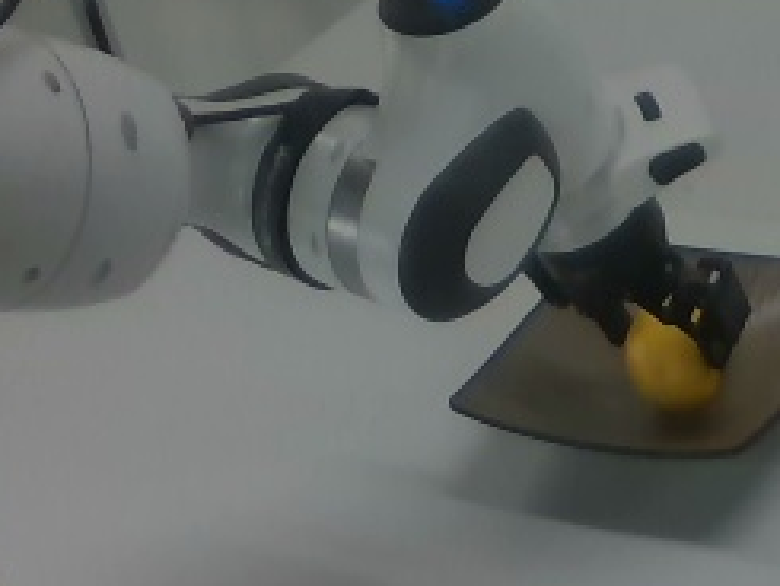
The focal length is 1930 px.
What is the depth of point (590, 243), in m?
1.064
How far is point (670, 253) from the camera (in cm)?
111.0
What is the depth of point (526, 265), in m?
1.167
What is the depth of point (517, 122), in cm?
94.1
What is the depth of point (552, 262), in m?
1.084
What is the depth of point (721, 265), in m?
1.105
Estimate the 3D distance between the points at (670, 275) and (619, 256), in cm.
4.9
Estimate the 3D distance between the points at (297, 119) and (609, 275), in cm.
21.0
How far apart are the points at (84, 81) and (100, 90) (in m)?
0.007
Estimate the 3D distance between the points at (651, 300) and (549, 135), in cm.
18.5
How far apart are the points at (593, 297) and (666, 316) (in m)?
0.049
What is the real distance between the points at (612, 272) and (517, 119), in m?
0.164
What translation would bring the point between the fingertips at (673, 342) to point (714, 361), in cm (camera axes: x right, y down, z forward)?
2.5, 1.1, -3.3
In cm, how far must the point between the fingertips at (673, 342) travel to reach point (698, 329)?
6.9
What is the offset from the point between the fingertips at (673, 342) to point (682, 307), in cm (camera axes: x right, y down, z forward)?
0.4, -2.2, -7.2
